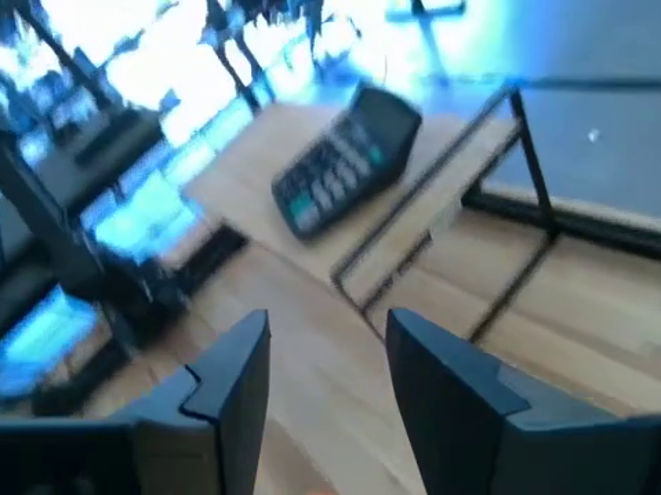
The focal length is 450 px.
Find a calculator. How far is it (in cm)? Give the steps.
Pixel: (349, 159)
Edge pixels: (290, 229), (406, 102)
Span in the image = √((406 − 290)² + (229 − 102)²) = 172 px
True span ≈ 14.4 cm
Depth = focal length × true span ÷ span in the image = 450 × 14.4 ÷ 172 = 37.7 cm
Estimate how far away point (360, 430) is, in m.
0.409
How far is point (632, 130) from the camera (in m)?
1.494
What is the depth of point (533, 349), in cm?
37.7
